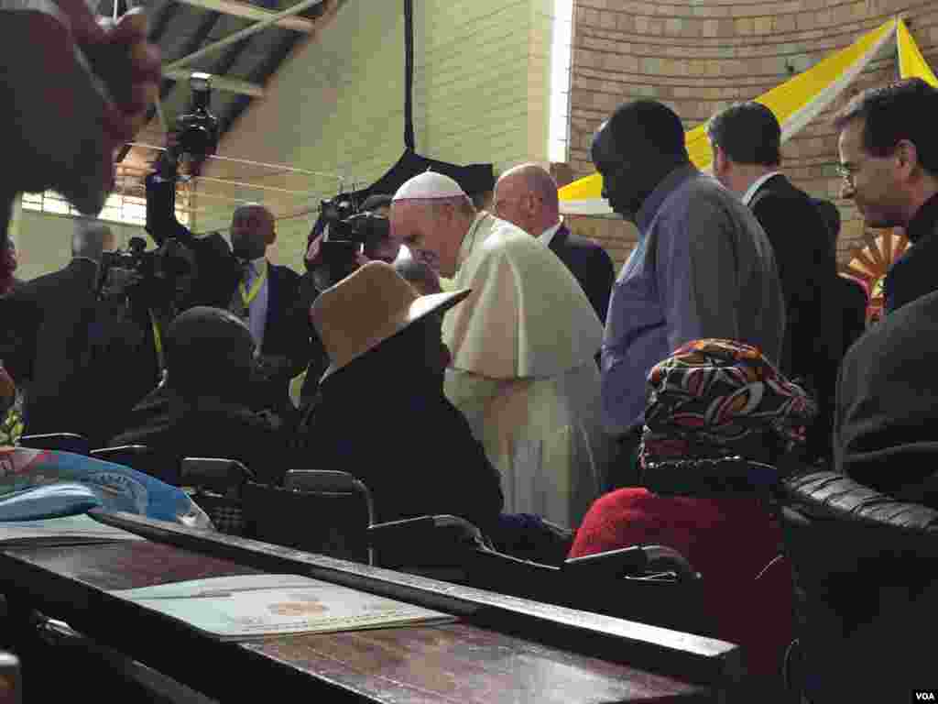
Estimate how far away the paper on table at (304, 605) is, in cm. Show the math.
Edge pixels: (118, 592), (448, 618)
Real size ~ 26.3 cm
Apparent size = sqrt((448 - 118)**2 + (618 - 592)**2) = 331 px
Focal length ~ 1170 px
Depth = focal length * real size / apparent size = 1170 * 26.3 / 331 = 93.0 cm
